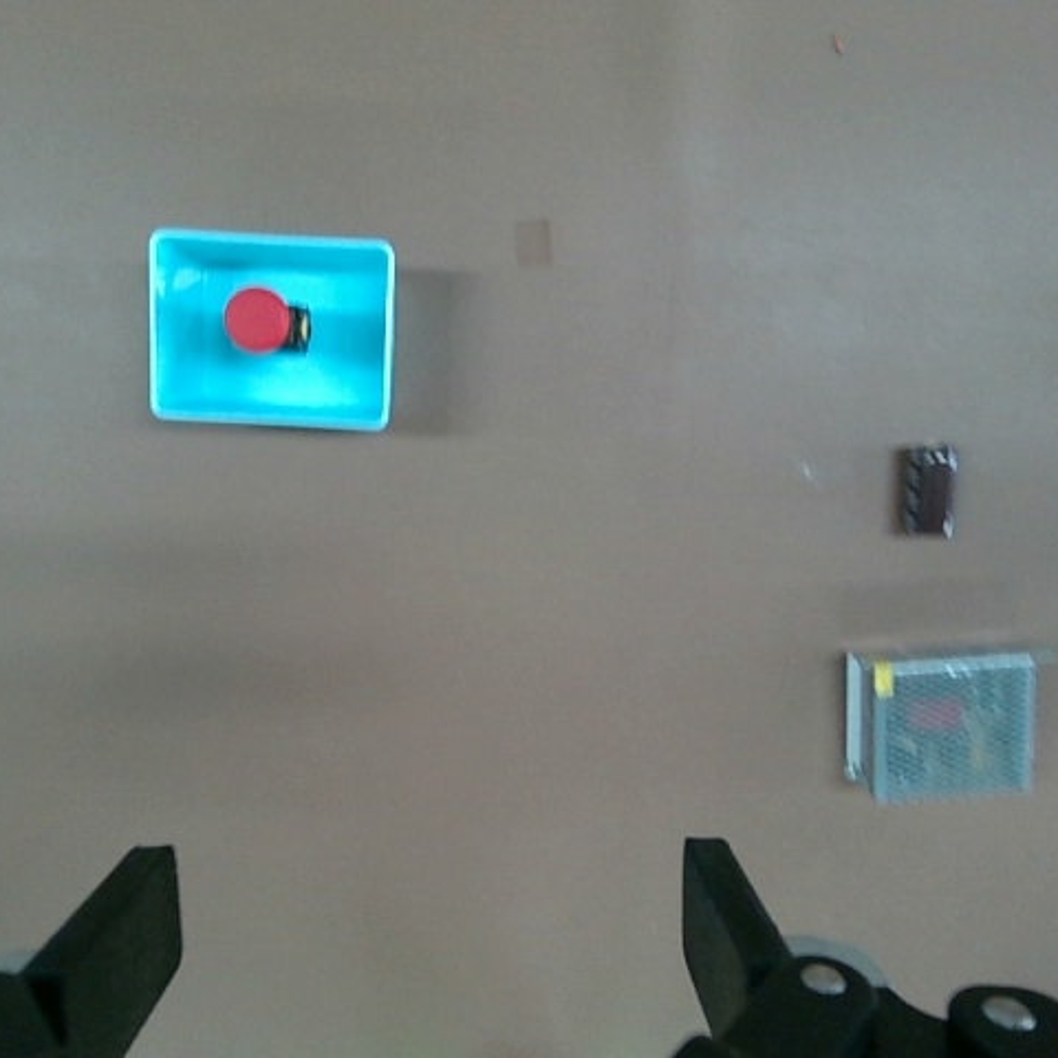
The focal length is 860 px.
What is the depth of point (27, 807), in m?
0.633
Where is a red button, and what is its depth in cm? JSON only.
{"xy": [254, 318], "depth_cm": 50.3}
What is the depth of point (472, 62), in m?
0.538
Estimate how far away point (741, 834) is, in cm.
63.5
